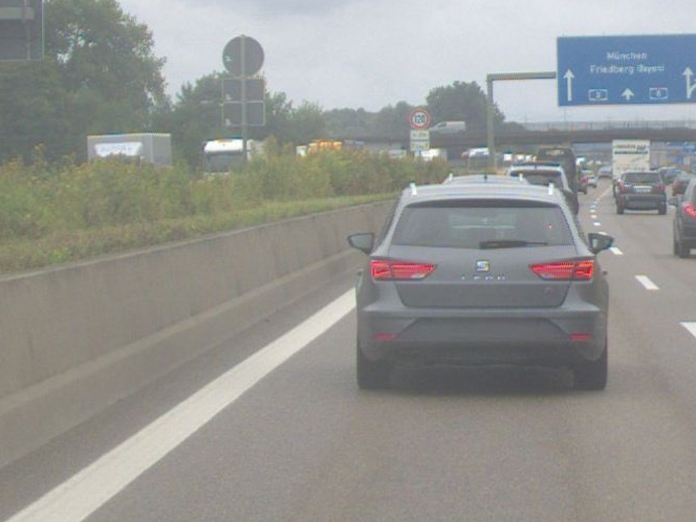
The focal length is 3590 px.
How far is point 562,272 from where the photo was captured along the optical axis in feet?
74.5

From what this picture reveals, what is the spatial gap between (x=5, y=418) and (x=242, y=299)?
13.4m

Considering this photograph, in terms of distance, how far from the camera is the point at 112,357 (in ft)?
72.5

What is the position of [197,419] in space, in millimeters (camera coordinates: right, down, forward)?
(-903, 944, 21636)

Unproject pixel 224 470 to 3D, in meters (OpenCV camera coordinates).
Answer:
(-0.62, 1.05, 18.22)

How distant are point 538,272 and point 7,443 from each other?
5.98m

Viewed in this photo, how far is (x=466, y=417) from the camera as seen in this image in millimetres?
21950

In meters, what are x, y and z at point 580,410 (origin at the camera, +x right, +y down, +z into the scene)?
(1.46, 0.94, 22.66)

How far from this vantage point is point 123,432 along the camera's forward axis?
20.5 meters

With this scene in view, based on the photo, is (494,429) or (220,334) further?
(220,334)

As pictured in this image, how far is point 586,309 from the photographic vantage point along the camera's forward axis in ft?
74.5

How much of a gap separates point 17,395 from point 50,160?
2107 centimetres

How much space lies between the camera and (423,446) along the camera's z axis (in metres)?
19.7

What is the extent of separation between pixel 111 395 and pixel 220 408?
4.94ft

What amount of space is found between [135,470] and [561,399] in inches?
233

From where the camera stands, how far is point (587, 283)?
22.8 metres

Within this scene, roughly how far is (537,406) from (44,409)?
195 inches

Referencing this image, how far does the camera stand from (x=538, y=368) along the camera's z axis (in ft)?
74.5

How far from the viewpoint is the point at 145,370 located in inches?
918
